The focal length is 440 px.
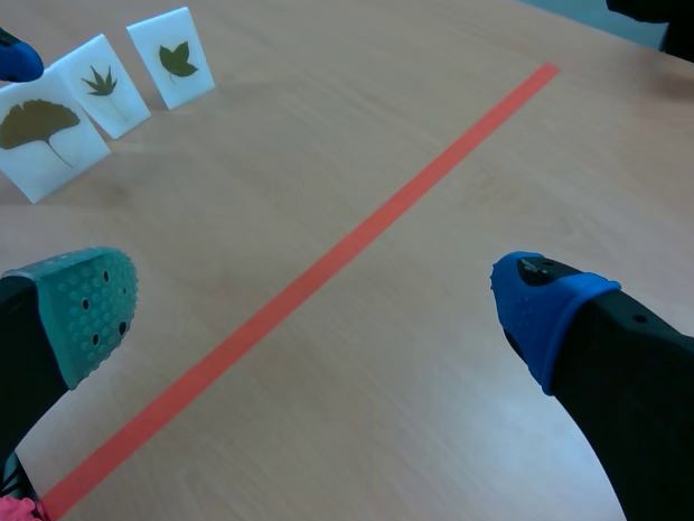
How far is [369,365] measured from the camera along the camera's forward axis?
324mm

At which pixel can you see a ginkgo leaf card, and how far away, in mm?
[40, 132], 421 mm

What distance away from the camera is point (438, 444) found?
291 mm

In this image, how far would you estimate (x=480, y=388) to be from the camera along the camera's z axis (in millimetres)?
307

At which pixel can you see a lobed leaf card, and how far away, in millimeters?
(175, 59), 477 millimeters

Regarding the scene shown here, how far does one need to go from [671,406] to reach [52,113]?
514 millimetres

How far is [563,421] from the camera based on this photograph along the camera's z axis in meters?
0.290

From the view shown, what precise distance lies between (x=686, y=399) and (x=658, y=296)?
33.1cm

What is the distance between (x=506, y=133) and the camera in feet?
1.439

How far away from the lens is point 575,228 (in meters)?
0.371

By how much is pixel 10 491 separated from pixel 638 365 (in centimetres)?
37.9

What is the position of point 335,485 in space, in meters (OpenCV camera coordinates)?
(-0.008, 0.146, 0.283)

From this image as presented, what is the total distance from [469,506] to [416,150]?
1.024ft

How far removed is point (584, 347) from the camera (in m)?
0.084

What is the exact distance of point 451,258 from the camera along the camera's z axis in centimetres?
36.7

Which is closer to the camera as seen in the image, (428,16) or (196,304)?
(196,304)

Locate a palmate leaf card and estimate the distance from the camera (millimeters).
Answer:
[103,83], 451 millimeters

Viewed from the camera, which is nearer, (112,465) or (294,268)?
(112,465)

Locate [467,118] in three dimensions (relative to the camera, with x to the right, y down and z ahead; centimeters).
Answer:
(12.7, -15.0, 45.6)

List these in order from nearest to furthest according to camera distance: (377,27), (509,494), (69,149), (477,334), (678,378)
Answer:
(678,378)
(509,494)
(477,334)
(69,149)
(377,27)
